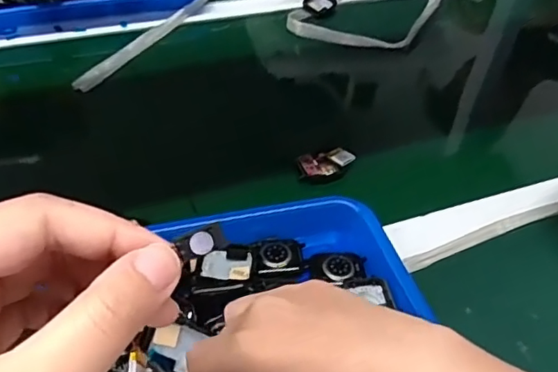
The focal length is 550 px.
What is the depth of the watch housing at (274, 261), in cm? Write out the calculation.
Edges: (253, 257), (303, 257)
True size ≈ 3.8 cm
Size in the image = 303 − 253 = 50 px
Depth = focal length × true size / size in the image = 550 × 3.8 / 50 = 41.8 cm
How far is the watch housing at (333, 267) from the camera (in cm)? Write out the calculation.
Edges: (309, 269), (365, 269)
True size ≈ 4.2 cm
Size in the image = 365 − 309 = 56 px
Depth = focal length × true size / size in the image = 550 × 4.2 / 56 = 41.2 cm
